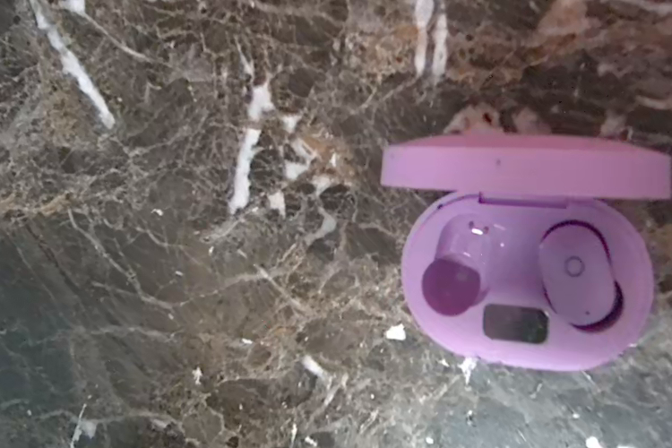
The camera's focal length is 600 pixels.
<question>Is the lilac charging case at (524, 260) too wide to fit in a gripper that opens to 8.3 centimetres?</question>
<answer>No</answer>
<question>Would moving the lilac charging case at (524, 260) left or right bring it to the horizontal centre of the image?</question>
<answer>left</answer>
